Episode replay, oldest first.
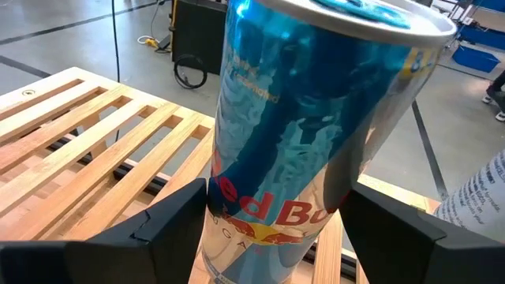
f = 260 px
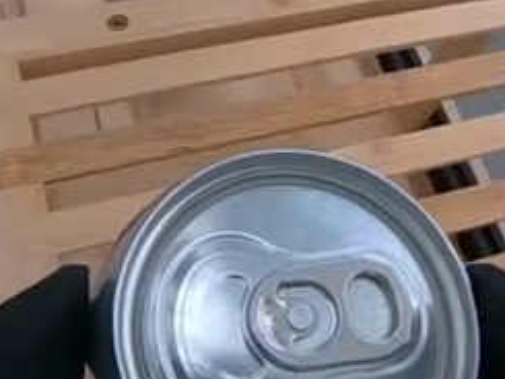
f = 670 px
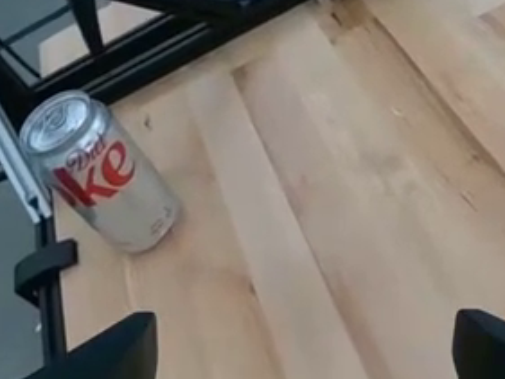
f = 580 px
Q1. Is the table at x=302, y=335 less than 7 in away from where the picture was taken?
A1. no

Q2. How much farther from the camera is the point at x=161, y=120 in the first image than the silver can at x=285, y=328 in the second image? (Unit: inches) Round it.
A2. 5 in

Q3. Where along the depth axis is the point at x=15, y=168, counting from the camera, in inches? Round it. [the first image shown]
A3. 7 in

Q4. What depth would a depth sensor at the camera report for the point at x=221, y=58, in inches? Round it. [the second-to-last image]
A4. 10 in

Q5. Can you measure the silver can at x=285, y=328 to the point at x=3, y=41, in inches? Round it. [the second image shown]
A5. 8 in

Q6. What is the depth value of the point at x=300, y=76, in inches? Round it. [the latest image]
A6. 20 in

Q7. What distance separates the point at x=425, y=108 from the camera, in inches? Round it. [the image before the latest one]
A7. 11 in

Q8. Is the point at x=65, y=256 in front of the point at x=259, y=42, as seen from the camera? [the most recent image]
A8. yes

